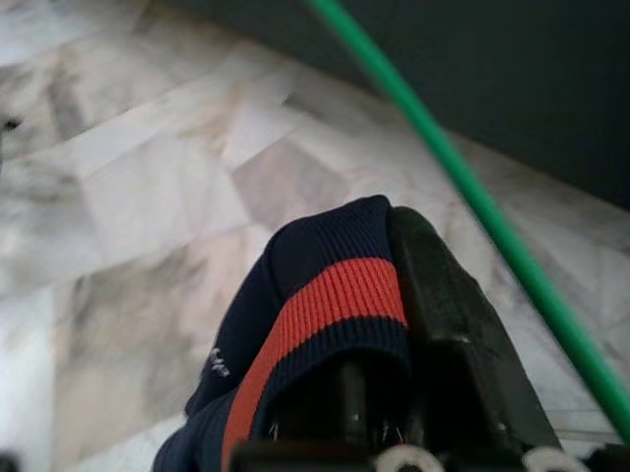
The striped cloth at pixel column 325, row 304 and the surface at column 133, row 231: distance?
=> approximately 85.6 centimetres
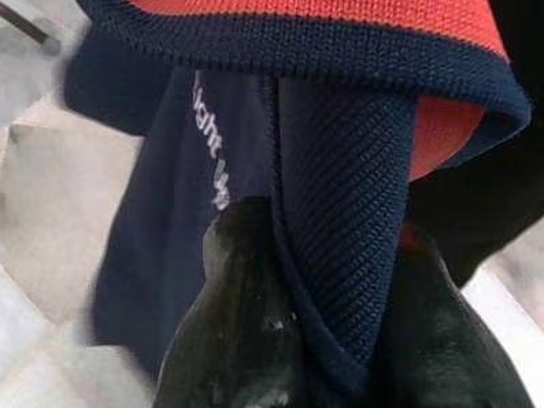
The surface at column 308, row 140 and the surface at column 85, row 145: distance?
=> approximately 86.5 centimetres
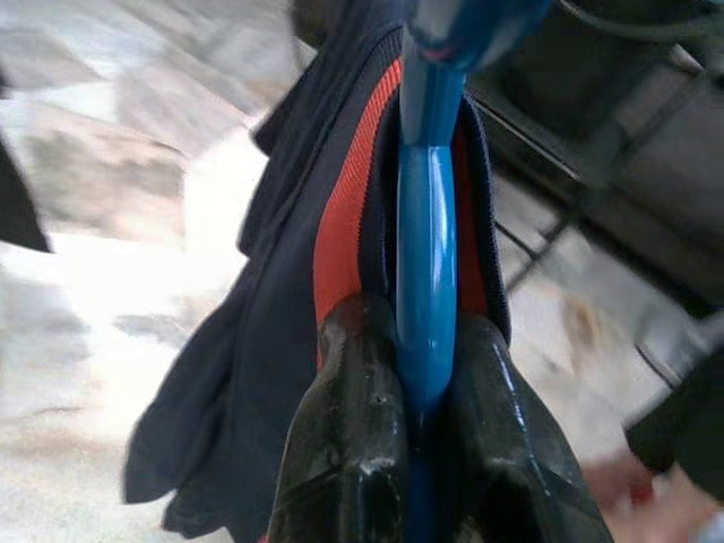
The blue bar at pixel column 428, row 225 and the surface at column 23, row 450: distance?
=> approximately 84.0 centimetres
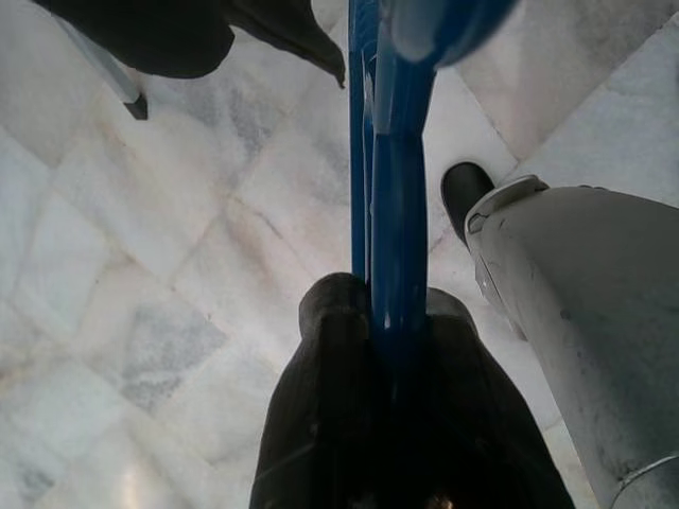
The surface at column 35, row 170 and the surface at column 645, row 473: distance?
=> approximately 89.8 centimetres
